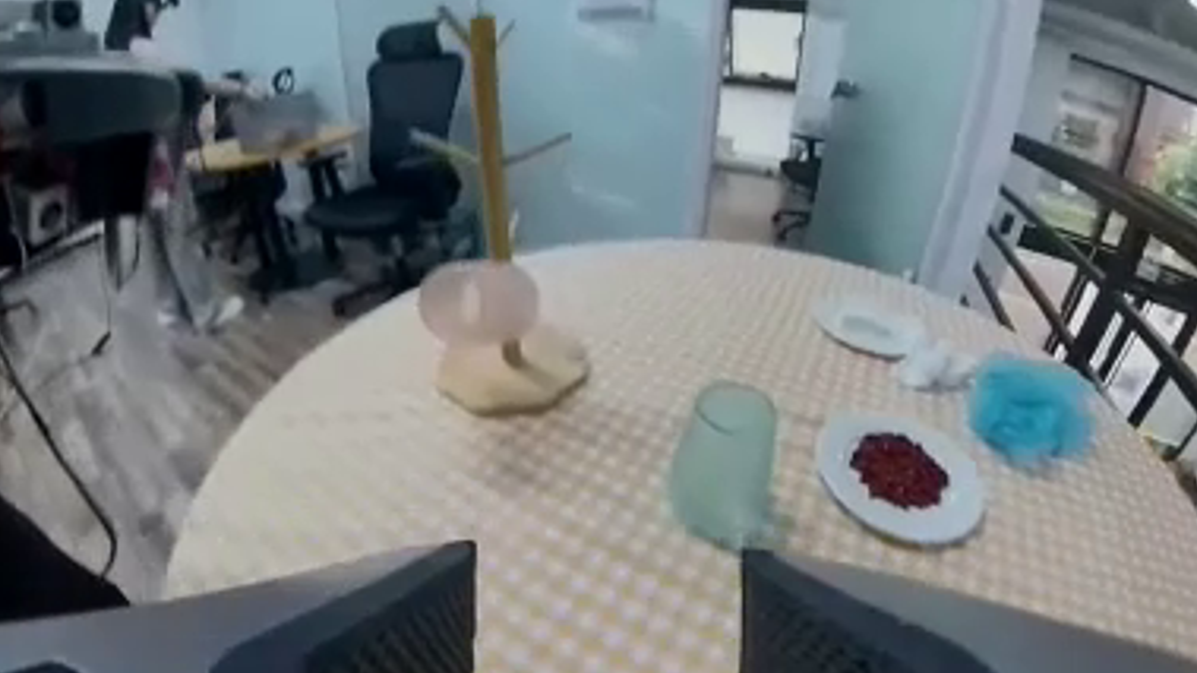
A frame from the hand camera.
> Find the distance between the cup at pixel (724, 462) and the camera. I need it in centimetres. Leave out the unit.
30.1
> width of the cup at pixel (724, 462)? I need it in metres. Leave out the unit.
0.067
